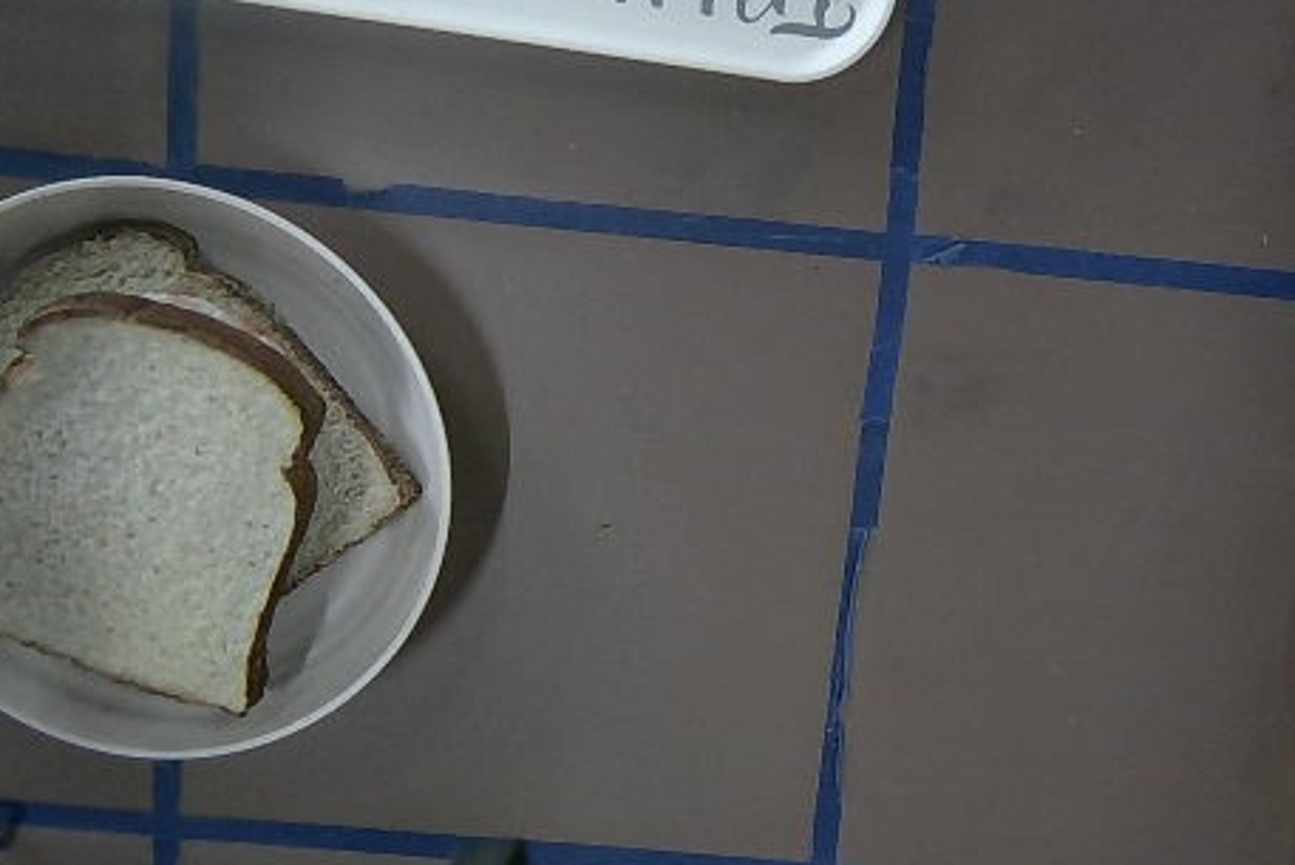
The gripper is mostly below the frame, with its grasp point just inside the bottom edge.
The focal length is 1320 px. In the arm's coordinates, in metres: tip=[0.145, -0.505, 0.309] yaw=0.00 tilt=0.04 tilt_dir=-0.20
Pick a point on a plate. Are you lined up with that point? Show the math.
Plate: at (349, 616)
Where the gripper would land: (829, 447)
Error right in the image ≈ -0.173 m
Error up in the image ≈ -0.056 m
Image right, in the arm's axes = (cos(yaw), sin(yaw)) = (cos(0.00), sin(0.00)) = (1.000, 0.000)
Image up, in the arm's axes = (-sin(yaw), cos(yaw)) = (0.000, 1.000)
Move = error right × image right + error up × image up = -0.173 × (1.000, 0.000) + (-0.056) × (0.000, 1.000) = (-0.173, -0.056) m
New position = tip + move = (0.145, -0.505) + (-0.173, -0.056) = (-0.028, -0.561) m
Length of the move = √((-0.173)² + (-0.056)²) = 0.182 m
Lined up (within 0.02 m)? 0.182 ≥ 0.02, so no
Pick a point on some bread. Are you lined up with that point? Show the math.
Bread: at (134, 500)
Where the gripper would land: (829, 447)
Error right in the image ≈ -0.230 m
Error up in the image ≈ -0.006 m
Image right, in the arm's axes = (cos(yaw), sin(yaw)) = (cos(0.00), sin(0.00)) = (1.000, 0.000)
Image up, in the arm's axes = (-sin(yaw), cos(yaw)) = (0.000, 1.000)
Move = error right × image right + error up × image up = -0.230 × (1.000, 0.000) + (-0.006) × (0.000, 1.000) = (-0.230, -0.006) m
New position = tip + move = (0.145, -0.505) + (-0.230, -0.006) = (-0.085, -0.511) m
Length of the move = √((-0.230)² + (-0.006)²) = 0.230 m
Lined up (within 0.02 m)? 0.230 ≥ 0.02, so no
